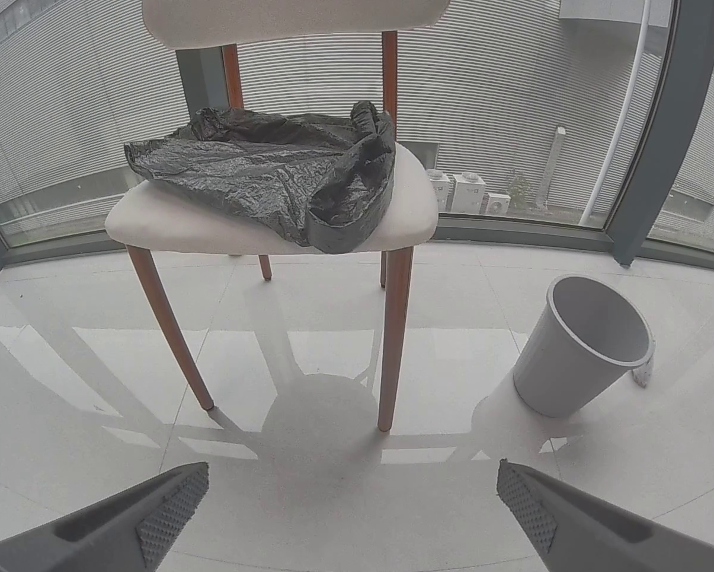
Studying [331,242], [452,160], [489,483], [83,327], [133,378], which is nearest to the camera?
[331,242]

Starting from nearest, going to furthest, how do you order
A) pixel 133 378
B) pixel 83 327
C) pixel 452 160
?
pixel 133 378, pixel 83 327, pixel 452 160

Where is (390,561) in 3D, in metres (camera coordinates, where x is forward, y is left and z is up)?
(0.359, -0.057, -0.417)

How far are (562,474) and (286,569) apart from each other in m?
0.519

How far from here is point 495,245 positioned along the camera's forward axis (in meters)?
1.015

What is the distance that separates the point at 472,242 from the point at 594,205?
1.787ft

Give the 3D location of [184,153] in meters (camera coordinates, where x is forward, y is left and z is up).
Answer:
(0.310, 0.194, 0.155)

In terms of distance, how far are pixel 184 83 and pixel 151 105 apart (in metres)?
0.226

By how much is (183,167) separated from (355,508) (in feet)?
1.766

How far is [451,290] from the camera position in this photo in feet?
2.743

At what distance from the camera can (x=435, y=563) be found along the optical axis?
0.354 meters

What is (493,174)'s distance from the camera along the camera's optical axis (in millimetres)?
960

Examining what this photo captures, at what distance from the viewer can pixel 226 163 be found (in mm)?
299

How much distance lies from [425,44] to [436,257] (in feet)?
2.027

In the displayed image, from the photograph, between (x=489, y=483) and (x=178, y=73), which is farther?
(x=178, y=73)

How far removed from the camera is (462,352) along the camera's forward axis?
67.7cm

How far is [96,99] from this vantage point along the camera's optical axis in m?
0.702

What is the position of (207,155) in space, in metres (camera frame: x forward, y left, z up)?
(0.314, 0.166, 0.151)

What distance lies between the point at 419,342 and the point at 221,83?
840 mm

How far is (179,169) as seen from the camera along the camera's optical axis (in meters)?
0.283

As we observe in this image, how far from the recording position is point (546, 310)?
0.501m

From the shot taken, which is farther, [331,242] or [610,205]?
[610,205]

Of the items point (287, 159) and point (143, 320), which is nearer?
point (287, 159)
